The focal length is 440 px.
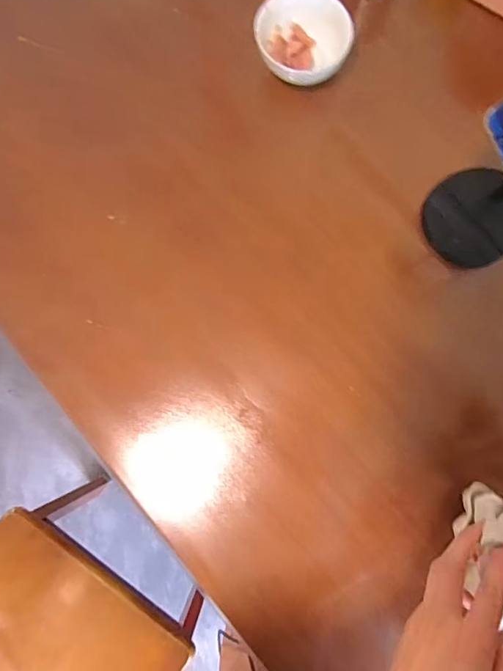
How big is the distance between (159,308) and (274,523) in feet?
0.889

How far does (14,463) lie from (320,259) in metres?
1.050

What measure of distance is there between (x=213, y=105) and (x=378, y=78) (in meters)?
0.212

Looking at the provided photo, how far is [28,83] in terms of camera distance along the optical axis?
57.4 cm

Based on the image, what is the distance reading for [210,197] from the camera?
1.740 feet

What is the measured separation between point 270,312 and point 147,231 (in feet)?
0.581

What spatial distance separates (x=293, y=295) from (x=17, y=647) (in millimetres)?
766

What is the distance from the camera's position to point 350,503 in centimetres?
48.2

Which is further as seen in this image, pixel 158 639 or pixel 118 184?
pixel 158 639

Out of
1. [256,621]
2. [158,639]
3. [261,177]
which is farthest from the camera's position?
[158,639]

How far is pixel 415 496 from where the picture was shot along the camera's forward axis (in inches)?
18.99

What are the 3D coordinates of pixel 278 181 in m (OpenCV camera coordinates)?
(0.033, -0.184, 0.521)

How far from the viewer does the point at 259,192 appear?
1.714 feet

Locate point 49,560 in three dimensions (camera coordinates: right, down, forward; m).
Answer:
(-0.343, 0.384, 0.802)

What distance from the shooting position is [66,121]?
56.8 centimetres

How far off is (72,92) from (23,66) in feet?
0.223

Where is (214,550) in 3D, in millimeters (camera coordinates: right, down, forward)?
(-37, 223, 477)

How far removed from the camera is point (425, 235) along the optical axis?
0.512 m

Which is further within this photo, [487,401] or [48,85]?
[48,85]

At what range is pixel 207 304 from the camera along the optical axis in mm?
521

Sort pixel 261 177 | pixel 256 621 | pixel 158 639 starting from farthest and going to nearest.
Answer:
pixel 158 639 → pixel 261 177 → pixel 256 621

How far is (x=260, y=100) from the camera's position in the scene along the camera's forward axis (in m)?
0.558

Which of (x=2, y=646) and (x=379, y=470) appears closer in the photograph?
(x=379, y=470)
